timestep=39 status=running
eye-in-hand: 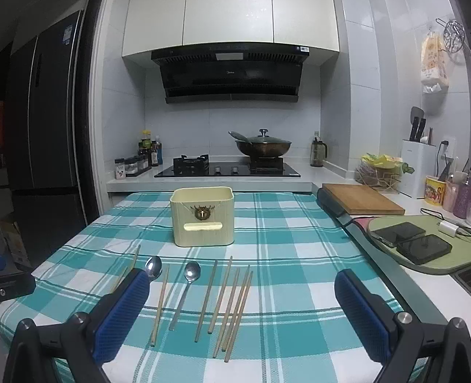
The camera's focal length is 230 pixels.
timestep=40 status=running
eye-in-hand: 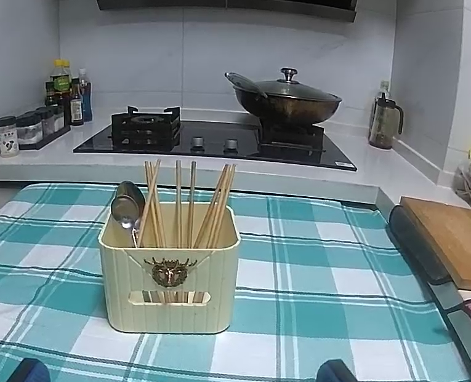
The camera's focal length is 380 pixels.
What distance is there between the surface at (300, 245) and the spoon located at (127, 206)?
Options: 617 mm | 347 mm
347 mm
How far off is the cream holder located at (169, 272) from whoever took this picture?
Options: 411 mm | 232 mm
411 mm
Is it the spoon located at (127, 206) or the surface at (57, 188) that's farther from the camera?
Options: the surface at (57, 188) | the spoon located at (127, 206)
the surface at (57, 188)
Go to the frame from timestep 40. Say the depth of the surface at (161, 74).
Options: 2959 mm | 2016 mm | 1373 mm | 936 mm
1373 mm
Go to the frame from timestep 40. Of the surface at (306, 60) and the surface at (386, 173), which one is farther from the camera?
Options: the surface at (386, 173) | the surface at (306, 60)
the surface at (306, 60)
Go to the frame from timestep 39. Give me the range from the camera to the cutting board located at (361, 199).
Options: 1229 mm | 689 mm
689 mm
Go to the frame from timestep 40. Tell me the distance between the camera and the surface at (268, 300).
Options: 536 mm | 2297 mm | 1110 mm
536 mm
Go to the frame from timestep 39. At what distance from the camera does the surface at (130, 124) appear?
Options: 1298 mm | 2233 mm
1298 mm
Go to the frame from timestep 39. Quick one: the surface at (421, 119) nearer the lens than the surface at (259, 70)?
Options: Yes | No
Yes
